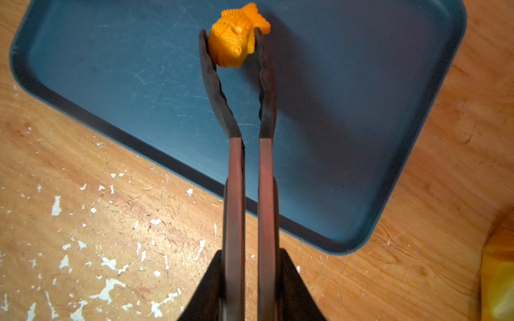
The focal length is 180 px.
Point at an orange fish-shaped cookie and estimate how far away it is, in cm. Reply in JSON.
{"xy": [233, 41], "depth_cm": 13.6}
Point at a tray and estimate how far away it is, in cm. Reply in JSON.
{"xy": [111, 69], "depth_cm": 18.0}
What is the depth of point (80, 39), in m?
0.18
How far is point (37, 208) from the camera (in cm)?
18.3
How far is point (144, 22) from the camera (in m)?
0.18
